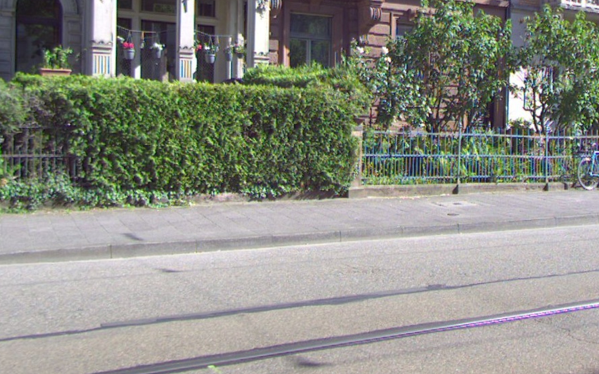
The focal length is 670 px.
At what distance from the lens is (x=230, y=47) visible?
16480 mm

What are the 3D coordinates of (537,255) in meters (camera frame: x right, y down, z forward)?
(2.85, 0.79, 7.91)

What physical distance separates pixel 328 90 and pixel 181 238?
4.52 m

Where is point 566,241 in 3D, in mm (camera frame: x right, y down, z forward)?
(3640, 716, 8969)

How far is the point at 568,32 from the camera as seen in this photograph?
14745 mm

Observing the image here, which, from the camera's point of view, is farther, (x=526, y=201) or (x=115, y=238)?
(x=526, y=201)

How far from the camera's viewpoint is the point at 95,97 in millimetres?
10193

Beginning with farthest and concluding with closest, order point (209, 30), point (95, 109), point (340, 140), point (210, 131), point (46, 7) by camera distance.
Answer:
point (46, 7) > point (209, 30) > point (340, 140) > point (210, 131) > point (95, 109)

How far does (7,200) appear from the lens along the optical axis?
32.3 ft

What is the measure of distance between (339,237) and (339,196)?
2.83m

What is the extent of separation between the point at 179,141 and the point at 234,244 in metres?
2.86

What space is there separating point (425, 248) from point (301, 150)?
3.79 metres

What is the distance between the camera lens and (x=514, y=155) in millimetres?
14626

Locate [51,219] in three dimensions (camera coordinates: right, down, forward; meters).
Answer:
(-3.43, 0.43, 9.57)

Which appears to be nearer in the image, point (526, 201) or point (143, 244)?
point (143, 244)

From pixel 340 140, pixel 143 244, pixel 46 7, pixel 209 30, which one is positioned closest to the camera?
pixel 143 244

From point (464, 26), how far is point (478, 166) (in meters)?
3.45

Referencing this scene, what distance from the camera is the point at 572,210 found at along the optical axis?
11234 mm

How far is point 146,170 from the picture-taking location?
10689 millimetres

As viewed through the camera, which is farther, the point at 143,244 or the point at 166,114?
the point at 166,114

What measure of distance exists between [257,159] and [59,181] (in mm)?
3124

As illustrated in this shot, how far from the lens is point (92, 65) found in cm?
1400

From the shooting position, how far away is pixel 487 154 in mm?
13835
